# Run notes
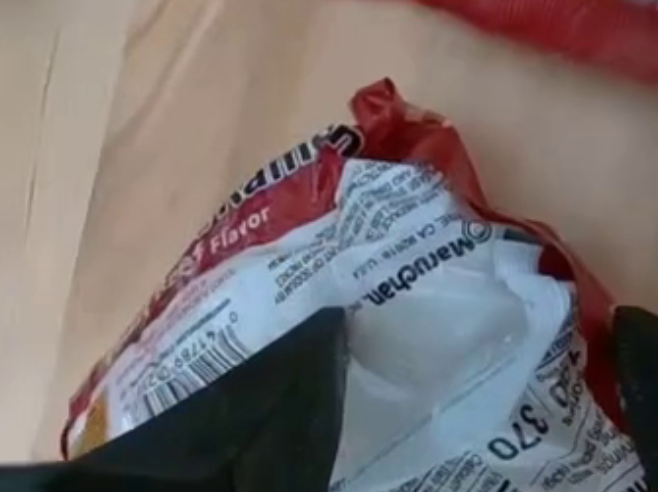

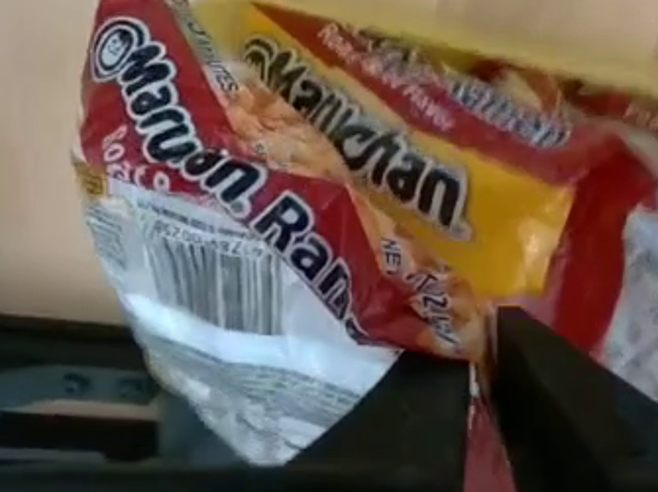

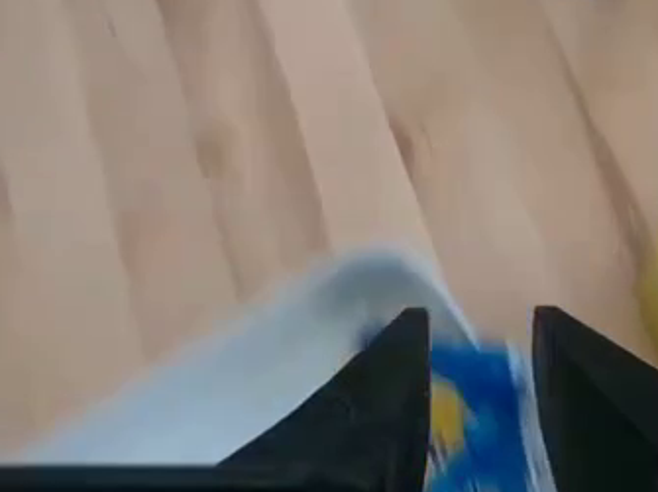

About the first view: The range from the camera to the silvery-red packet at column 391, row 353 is 4.1 in.
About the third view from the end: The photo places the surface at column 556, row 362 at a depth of 3.8 in.
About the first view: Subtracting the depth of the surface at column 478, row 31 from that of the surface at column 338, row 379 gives -1.3 in.
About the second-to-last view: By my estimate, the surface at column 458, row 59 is 6.5 in from the camera.
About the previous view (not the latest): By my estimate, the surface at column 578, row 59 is 7.5 in from the camera.
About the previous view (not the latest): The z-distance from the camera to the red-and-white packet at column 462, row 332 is 3.5 in.
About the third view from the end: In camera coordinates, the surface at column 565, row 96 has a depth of 4.8 in.
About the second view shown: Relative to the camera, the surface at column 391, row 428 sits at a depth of 2.6 in.
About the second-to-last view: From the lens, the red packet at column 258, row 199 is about 3.9 in away.
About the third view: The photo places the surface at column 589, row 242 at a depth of 10.7 in.
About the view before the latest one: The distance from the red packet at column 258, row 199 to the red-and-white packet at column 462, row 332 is 1.4 in.
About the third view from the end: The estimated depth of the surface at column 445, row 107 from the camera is 5.4 in.
